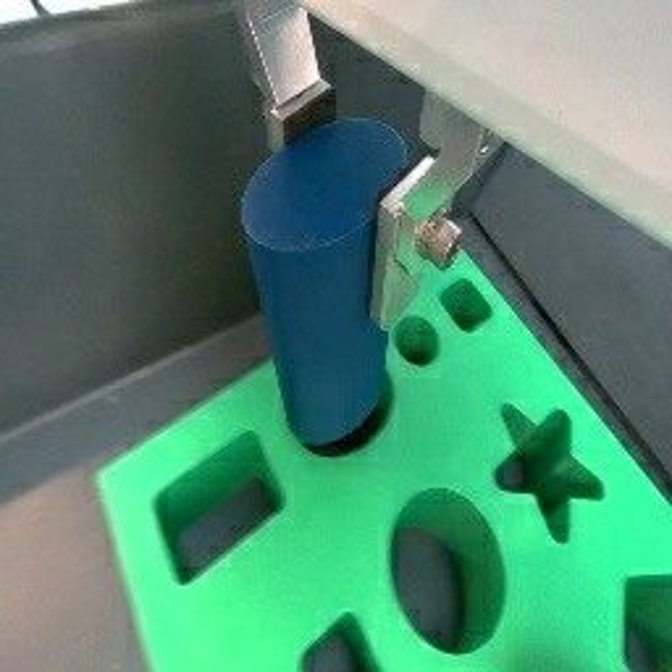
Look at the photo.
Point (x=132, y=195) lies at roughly 9 inches from the camera.
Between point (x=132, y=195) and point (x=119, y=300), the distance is 2 inches.
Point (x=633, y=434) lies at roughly 11 inches from the camera.
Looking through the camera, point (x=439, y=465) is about 8 inches away.
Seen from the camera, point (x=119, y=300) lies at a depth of 9 inches.
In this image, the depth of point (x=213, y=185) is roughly 9 inches.
